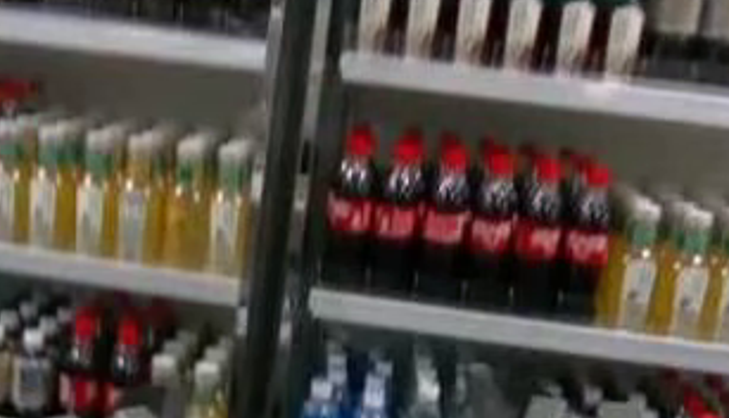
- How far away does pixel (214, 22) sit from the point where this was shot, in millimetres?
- 1222 mm
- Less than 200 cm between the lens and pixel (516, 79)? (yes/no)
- Yes
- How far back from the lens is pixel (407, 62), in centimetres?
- 117.1 cm
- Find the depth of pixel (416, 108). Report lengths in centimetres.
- 142.0 cm
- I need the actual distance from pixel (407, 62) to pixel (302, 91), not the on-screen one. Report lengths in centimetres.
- 17.9 cm
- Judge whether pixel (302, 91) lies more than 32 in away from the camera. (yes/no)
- Yes
